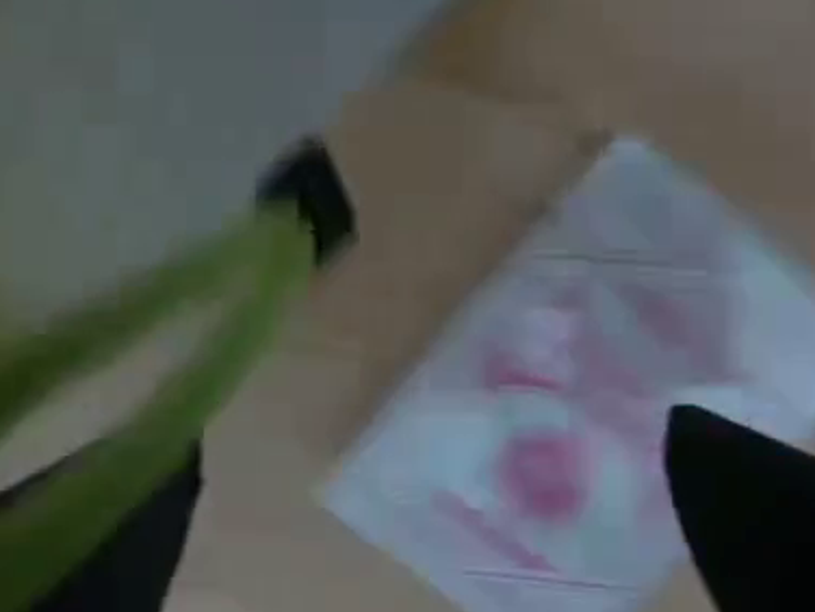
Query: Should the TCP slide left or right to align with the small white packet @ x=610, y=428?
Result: In the photo, the small white packet @ x=610, y=428 is found to the right of the gripper.
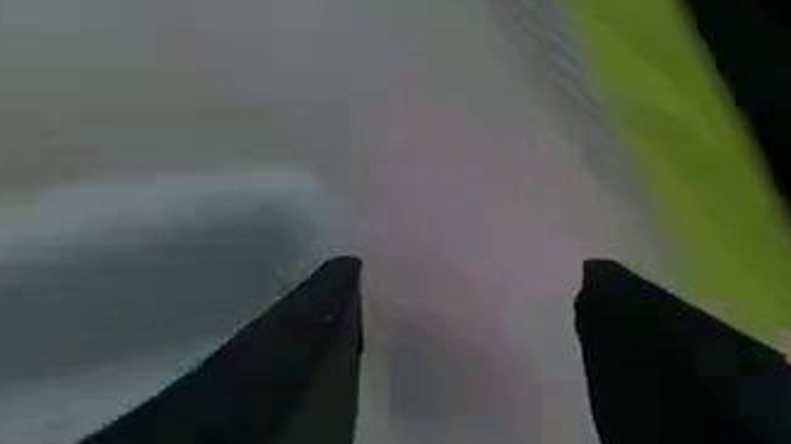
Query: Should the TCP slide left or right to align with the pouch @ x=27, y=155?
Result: In the photo, the pouch @ x=27, y=155 is found to the left of the gripper.
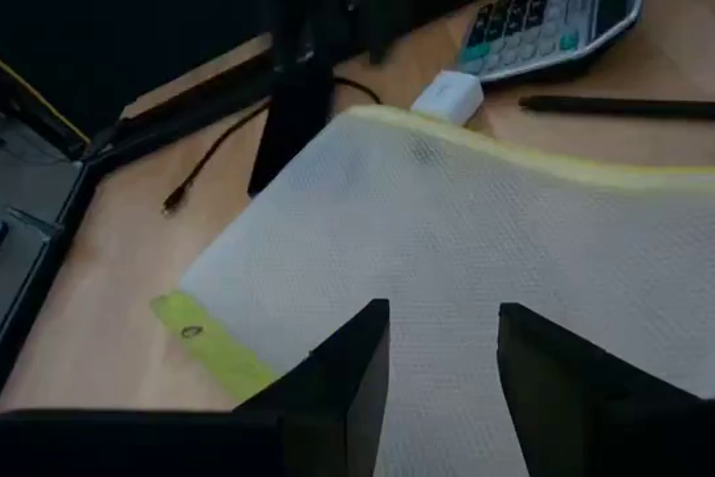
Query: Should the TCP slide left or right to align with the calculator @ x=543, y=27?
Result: In the photo, the calculator @ x=543, y=27 is found to the right of the gripper.
